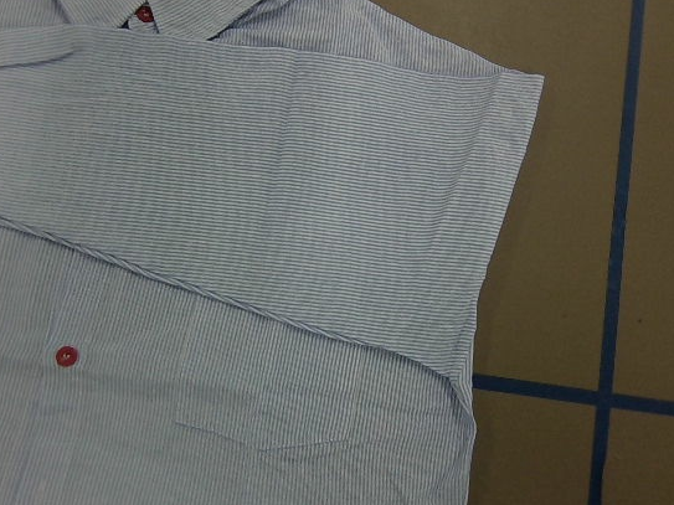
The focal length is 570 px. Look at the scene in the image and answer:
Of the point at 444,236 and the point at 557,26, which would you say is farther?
the point at 557,26

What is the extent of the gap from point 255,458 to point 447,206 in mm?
209

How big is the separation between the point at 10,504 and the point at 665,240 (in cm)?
47.1

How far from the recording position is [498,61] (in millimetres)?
420

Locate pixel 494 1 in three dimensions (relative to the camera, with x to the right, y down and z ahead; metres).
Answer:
(0.117, -0.187, 0.425)

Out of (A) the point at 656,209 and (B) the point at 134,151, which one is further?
(A) the point at 656,209

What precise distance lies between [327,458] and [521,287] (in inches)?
6.92

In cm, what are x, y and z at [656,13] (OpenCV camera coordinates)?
(24.3, -18.2, 43.7)

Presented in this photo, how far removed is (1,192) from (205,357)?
173 mm

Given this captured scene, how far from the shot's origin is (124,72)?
38.7 centimetres

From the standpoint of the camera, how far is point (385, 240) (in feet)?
1.282

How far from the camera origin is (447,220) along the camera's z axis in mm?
393

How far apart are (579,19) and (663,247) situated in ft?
0.590

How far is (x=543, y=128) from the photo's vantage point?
1.371 ft

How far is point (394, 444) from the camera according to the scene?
377 millimetres

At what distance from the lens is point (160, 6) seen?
0.393 m

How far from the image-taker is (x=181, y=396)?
1.206 ft

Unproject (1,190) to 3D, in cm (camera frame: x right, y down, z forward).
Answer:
(-22.1, -4.1, 37.1)

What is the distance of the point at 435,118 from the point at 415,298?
12.8 centimetres

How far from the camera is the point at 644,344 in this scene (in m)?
0.406

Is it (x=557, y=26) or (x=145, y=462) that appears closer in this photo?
(x=145, y=462)
